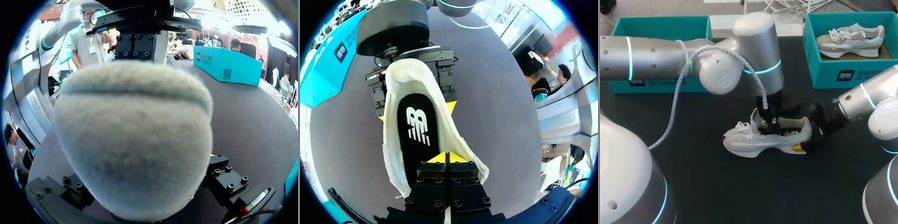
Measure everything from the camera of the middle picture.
Input: What's the 3D distance the insole located at <418, 135> to point <364, 119>, in centimetres? A rough figure will do.
Output: 14 cm.
Input: what is distance between point <479, 85> and point <489, 131>
Give it in centimetres. A rough figure will do.
Output: 11 cm.
Input: depth from camera for point <466, 52>
Give it in centimetres. A rough figure will do.
Output: 25 cm.
Input: How far from the camera would you say point <364, 119> is, in centimetres? A rough figure will do.
Output: 15 cm.
